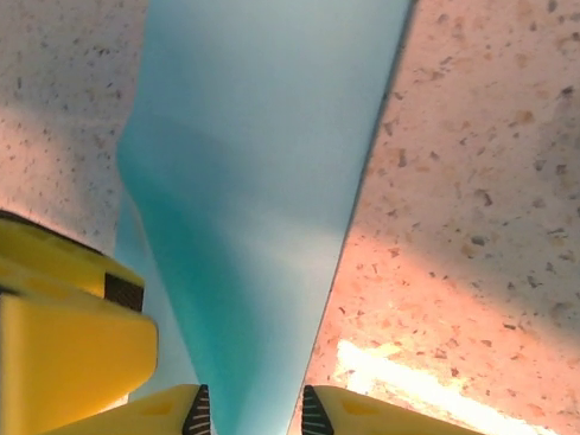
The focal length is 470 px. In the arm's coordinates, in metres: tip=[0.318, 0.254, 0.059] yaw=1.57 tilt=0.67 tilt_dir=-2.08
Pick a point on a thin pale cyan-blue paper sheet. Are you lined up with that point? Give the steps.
Thin pale cyan-blue paper sheet: at (269, 45)
Spot straight below the gripper: (357, 331)
Offset right in the picture ≈ -0.029 m
Offset up in the picture ≈ 0.083 m
Picture right, in the arm's axes = (cos(yaw), sin(yaw)) = (cos(1.57), sin(1.57)) = (0.001, 1.000)
Picture up, in the arm's axes = (-sin(yaw), cos(yaw)) = (-1.000, 0.001)
Move = offset right × picture right + offset up × picture up = -0.029 × (0.001, 1.000) + 0.083 × (-1.000, 0.001) = (-0.083, -0.029) m
New position = tip + move = (0.318, 0.254) + (-0.083, -0.029) = (0.235, 0.225) m
Distance to move = √((-0.083)² + (-0.029)²) = 0.088 m
Lined up (within 0.02 m)? 0.088 ≥ 0.02, so no
